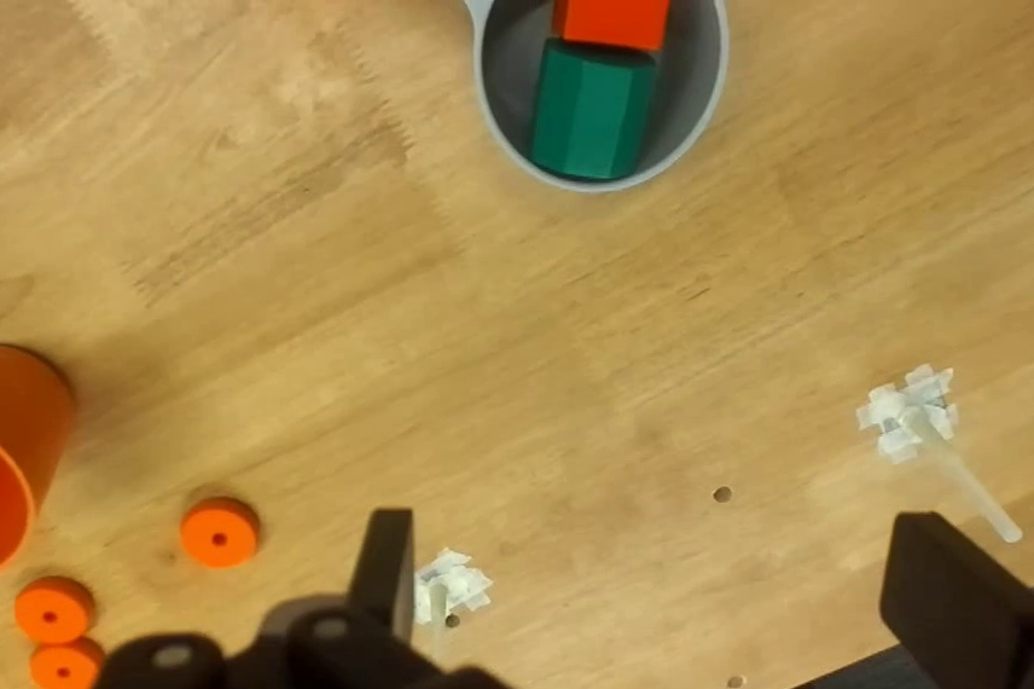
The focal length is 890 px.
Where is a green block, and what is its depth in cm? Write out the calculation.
Pixel: (594, 80)
Edges: (581, 178), (602, 47)
Span in pixels = sqrt((602 - 581)^2 + (178 - 47)^2) = 133 px
Real span ≈ 4.3 cm
Distance = focal length * real span / span in pixels = 890 * 4.3 / 133 = 28.8 cm
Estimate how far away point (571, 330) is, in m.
0.41
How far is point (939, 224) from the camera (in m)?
0.39
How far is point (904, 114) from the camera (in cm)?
36.9
